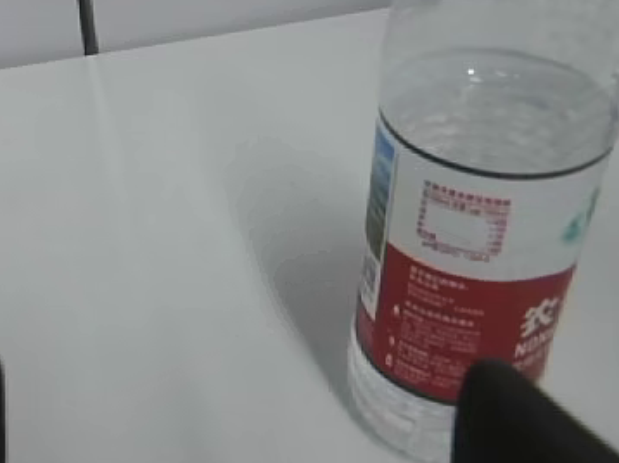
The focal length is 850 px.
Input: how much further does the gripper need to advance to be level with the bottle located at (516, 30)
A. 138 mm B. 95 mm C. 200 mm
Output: B. 95 mm
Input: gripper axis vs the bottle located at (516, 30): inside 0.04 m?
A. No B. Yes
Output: A. No
